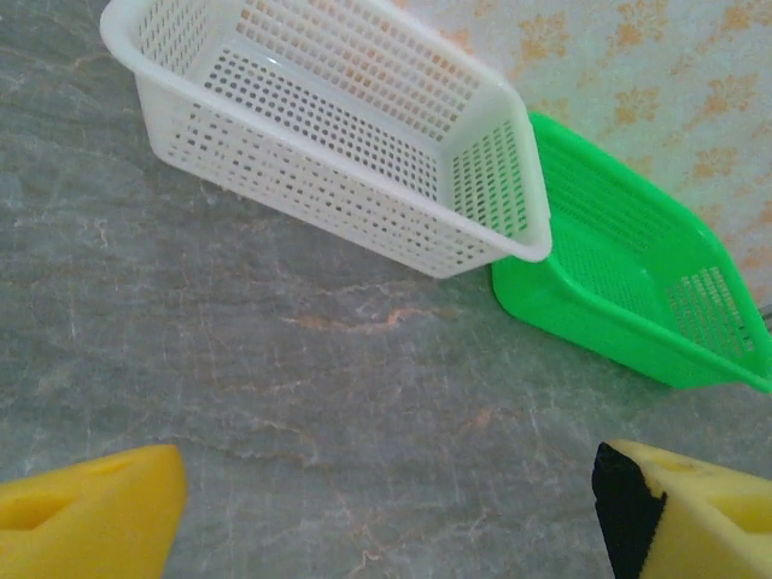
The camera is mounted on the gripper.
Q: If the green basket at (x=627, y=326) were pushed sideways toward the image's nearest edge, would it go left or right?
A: right
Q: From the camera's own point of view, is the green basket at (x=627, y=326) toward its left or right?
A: right
